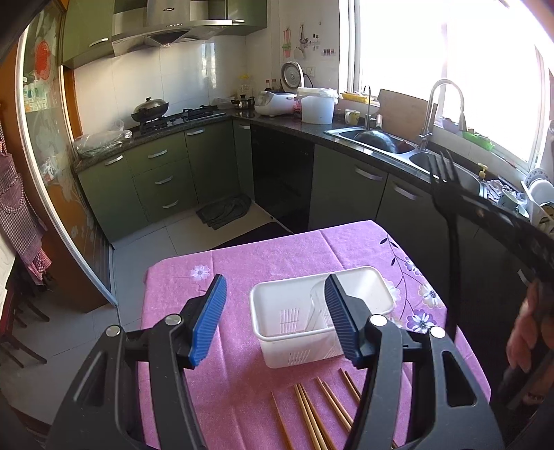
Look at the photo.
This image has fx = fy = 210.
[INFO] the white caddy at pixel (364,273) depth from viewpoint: 22 cm
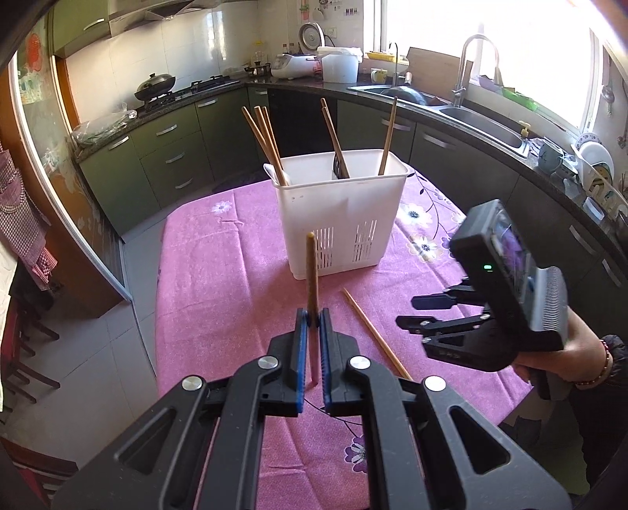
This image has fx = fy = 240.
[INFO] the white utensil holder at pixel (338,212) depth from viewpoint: 25 cm
